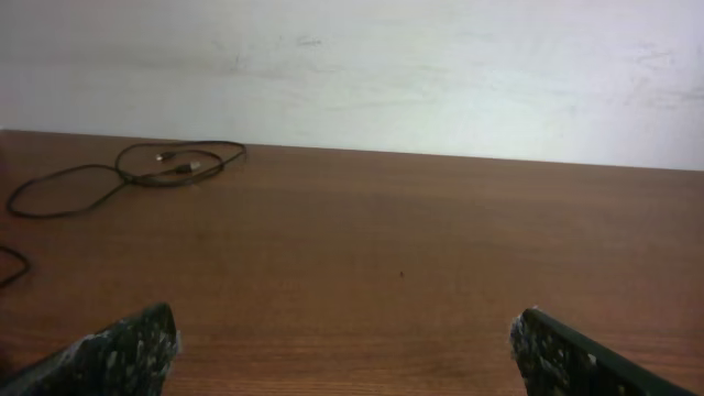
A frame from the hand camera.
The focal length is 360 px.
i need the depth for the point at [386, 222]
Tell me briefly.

Approximately 0.442 meters.

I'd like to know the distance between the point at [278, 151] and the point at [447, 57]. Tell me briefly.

Roughly 0.310 meters in a straight line.

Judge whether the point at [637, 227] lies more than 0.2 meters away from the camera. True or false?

true

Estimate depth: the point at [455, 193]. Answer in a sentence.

Its depth is about 0.524 meters.

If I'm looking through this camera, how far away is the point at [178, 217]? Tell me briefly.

Close to 0.421 meters.

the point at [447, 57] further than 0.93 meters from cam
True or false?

false

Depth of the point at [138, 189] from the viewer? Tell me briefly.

0.465 meters or so.

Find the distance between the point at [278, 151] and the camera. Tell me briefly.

Approximately 0.601 meters.

